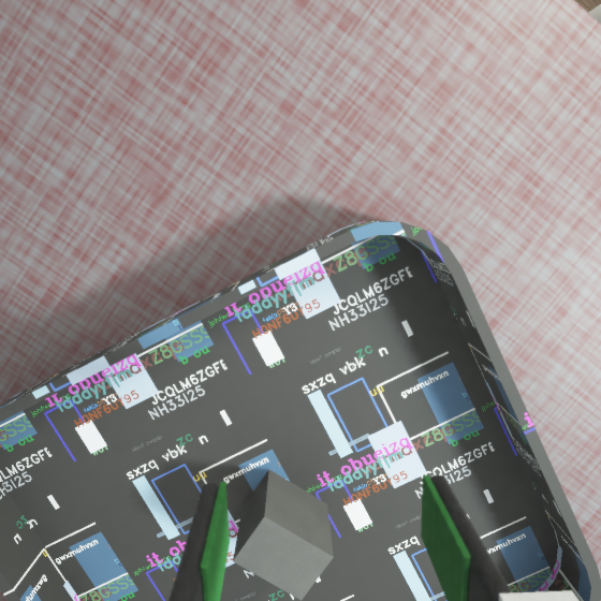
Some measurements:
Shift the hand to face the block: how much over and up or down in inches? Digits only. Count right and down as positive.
-0.5, +2.3
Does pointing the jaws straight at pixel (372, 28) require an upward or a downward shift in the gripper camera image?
up
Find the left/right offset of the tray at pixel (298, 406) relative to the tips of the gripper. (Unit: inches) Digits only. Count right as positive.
-0.2
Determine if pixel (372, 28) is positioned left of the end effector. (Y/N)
N
